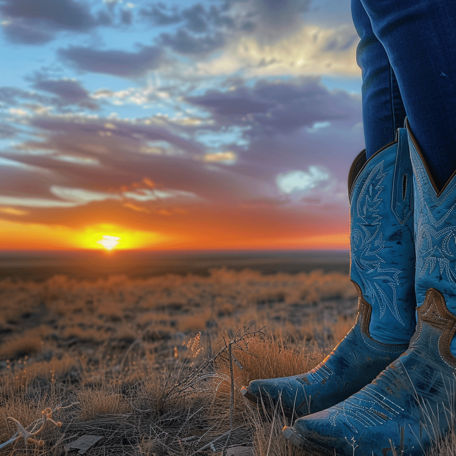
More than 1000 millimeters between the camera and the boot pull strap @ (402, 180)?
No

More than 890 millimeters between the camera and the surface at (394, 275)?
No

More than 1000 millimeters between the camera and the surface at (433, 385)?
No

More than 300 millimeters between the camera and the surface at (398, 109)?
Yes

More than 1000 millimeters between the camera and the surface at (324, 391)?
No

